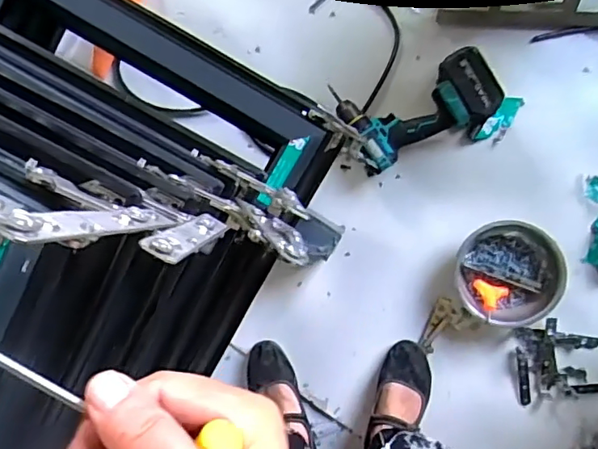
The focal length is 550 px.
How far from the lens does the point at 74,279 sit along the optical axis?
1.145ft

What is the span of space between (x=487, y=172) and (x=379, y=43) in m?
0.30

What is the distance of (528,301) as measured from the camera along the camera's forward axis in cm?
97.8

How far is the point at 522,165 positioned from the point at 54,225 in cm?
91.2

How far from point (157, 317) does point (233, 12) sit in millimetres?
725

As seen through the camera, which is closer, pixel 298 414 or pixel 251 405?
pixel 251 405

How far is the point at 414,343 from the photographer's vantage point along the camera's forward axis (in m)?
1.01

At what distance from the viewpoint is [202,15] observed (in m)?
1.04

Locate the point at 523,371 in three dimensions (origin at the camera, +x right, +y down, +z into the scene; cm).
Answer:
(41.4, 27.2, 101.5)

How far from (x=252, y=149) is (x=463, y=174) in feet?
1.29

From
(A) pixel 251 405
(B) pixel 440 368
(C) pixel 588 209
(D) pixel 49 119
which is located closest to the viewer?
(A) pixel 251 405

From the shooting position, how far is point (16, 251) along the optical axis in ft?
0.99

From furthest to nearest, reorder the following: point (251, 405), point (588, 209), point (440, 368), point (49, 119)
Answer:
point (440, 368), point (588, 209), point (49, 119), point (251, 405)

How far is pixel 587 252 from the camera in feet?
3.23

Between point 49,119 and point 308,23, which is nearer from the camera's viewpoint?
point 49,119

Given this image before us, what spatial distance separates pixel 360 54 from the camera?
98.8 cm

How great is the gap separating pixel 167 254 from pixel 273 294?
0.81 metres

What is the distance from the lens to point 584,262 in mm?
982

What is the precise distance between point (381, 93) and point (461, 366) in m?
0.55

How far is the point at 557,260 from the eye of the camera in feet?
3.06

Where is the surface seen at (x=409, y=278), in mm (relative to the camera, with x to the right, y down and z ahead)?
(202, 98, 1006)

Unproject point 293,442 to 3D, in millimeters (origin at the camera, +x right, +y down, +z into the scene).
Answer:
(-9, 382, 965)
